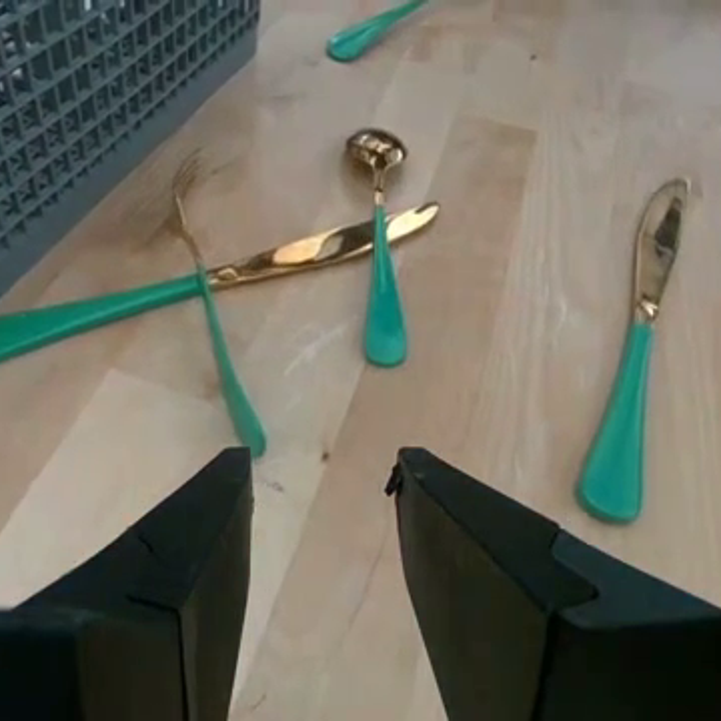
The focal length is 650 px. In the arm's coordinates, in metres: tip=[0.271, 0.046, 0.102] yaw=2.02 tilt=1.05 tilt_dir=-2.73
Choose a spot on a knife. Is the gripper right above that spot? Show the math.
Knife: pixel (189, 285)
Going straight down, the gripper lands at: (286, 662)
Gap right in the image ≈ -0.041 m
Gap up in the image ≈ 0.154 m
Image right, in the arm's axes = (cos(yaw), sin(yaw)) = (cos(2.02), sin(2.02)) = (-0.434, 0.901)
Image up, in the arm's axes = (-sin(yaw), cos(yaw)) = (-0.901, -0.434)
Move = gap right · image right + gap up · image up = -0.041 · (-0.434, 0.901) + 0.154 · (-0.901, -0.434) = (-0.121, -0.104) m
Target = tip + move = (0.271, 0.046) + (-0.121, -0.104) = (0.150, -0.058) m
Length of the move = √((-0.121)² + (-0.104)²) = 0.160 m
Lined up (within 0.02 m)? 0.160 ≥ 0.02, so no
